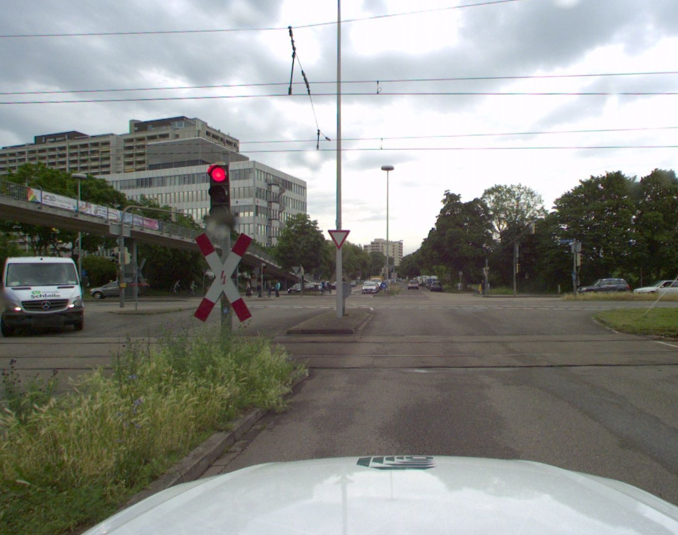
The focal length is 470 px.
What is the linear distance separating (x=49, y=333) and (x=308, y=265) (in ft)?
125

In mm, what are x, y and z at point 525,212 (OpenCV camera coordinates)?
(25477, -7267, 61039)

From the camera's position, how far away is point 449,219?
65.8m

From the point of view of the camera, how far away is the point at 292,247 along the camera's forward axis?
51424 mm

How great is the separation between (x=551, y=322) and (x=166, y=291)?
56.7 meters

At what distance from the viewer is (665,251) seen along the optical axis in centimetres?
4690

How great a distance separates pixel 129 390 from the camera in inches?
169

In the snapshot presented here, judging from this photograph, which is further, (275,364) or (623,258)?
(623,258)

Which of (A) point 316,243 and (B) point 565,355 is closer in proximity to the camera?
(B) point 565,355

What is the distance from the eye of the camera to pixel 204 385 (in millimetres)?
5031

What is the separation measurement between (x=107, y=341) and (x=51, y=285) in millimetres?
4035

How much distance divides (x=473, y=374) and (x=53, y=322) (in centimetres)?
1277

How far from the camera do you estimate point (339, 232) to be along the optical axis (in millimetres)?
17535

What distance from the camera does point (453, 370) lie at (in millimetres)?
7741

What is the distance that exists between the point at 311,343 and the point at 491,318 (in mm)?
7920

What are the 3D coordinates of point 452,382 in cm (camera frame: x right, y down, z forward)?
(172, 169, 678)

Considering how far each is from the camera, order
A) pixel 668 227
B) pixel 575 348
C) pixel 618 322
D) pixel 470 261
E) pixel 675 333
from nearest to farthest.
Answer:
pixel 575 348
pixel 675 333
pixel 618 322
pixel 668 227
pixel 470 261

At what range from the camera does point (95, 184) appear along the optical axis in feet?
206

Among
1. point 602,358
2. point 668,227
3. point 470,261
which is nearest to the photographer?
point 602,358

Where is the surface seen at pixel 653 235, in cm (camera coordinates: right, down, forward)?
(3444, -348, 4772)

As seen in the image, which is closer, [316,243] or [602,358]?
[602,358]

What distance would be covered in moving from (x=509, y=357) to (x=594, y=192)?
50.3m

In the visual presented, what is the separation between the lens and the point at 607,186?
169ft
